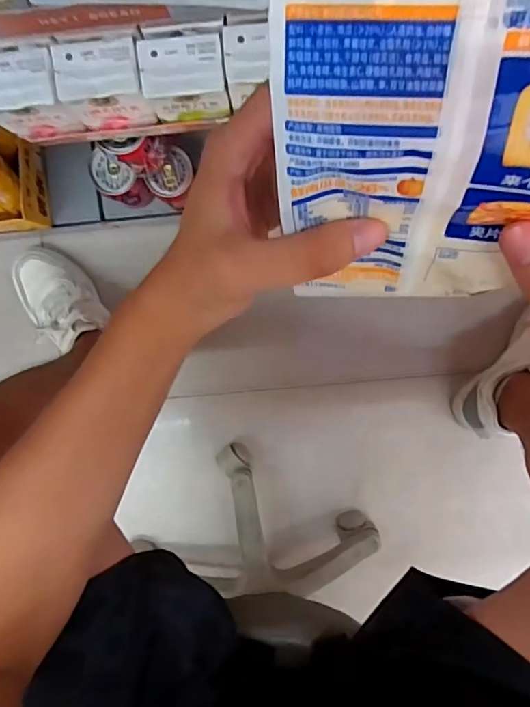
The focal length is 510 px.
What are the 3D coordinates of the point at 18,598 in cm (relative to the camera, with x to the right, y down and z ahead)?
(-12.8, 12.8, 26.2)

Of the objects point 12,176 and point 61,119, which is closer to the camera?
point 61,119

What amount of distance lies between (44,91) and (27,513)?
33.4 centimetres

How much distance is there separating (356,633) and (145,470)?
1.574ft

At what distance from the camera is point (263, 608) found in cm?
54.1

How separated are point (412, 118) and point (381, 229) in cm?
5.8

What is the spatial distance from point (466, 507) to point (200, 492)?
17.87 inches

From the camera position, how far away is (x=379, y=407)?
0.86 metres

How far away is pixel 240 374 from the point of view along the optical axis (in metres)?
0.89

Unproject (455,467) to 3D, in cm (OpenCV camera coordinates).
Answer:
(31.9, 19.3, 84.8)

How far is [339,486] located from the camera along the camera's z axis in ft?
2.86

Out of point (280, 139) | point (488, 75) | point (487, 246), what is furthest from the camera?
point (487, 246)

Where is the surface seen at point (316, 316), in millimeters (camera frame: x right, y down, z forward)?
(87, -60, 868)

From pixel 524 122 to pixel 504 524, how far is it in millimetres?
820

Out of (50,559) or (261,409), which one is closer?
(50,559)

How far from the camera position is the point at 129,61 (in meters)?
0.42

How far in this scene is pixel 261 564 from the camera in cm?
77.6

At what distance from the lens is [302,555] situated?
84.3 centimetres

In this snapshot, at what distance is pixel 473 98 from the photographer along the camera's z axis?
0.16 metres

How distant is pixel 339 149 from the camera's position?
17.4 centimetres

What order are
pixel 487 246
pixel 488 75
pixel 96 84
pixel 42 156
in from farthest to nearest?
pixel 42 156 → pixel 96 84 → pixel 487 246 → pixel 488 75

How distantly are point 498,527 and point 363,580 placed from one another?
0.799ft

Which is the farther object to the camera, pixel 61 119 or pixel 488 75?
pixel 61 119
